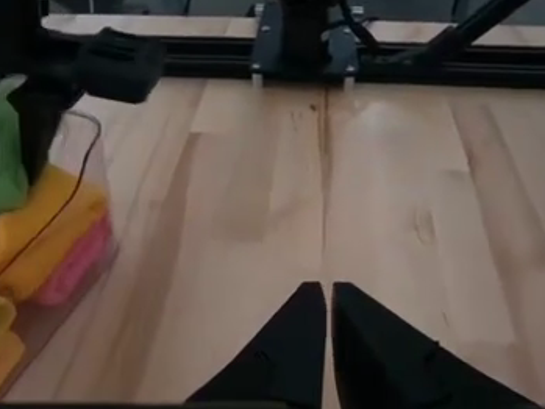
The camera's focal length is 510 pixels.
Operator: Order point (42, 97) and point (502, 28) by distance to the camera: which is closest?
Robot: point (42, 97)
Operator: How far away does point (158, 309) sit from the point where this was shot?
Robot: 356mm
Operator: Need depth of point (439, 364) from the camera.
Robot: 67mm
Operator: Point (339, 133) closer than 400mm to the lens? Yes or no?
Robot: no
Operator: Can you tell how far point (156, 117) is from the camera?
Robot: 545mm
